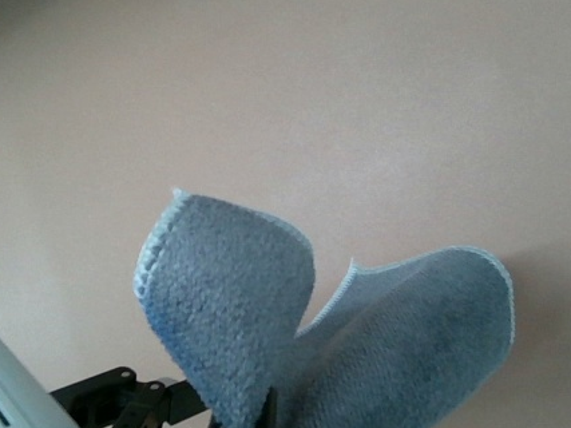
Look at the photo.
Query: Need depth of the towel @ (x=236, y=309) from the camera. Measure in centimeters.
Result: The camera is 13.4 cm from the towel @ (x=236, y=309).
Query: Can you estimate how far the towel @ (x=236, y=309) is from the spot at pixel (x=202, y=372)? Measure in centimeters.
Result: That's roughly 1.8 cm.
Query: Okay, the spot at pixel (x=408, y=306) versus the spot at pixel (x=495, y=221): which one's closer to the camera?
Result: I'd say the spot at pixel (x=408, y=306).
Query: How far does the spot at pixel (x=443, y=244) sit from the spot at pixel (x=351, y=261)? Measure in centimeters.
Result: Around 7.3 cm.
